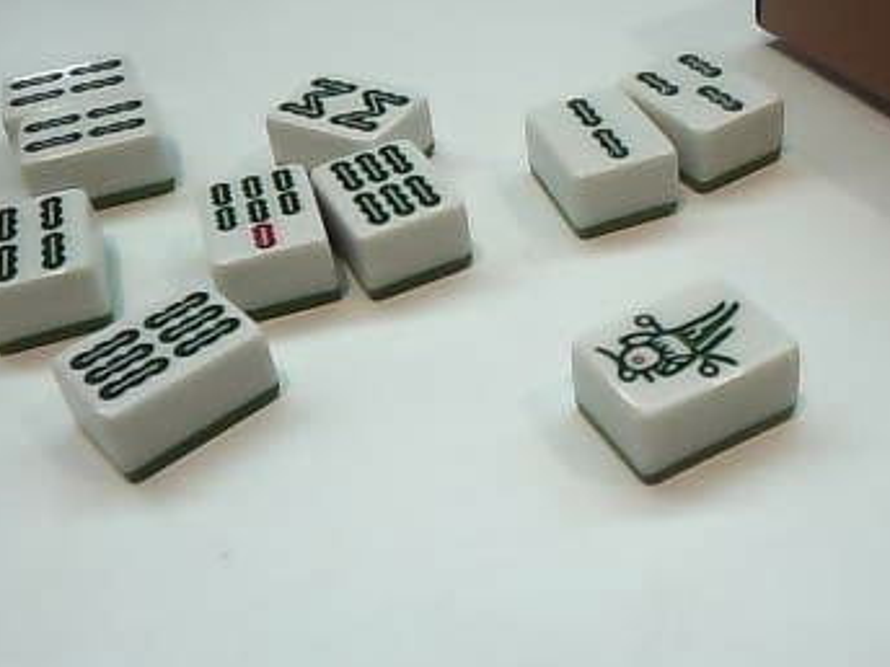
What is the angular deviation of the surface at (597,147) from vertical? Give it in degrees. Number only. 89
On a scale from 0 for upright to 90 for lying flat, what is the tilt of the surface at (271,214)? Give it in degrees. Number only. 90
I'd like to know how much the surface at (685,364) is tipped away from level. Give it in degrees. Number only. 1
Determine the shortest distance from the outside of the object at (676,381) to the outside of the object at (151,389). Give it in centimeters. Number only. 7.6
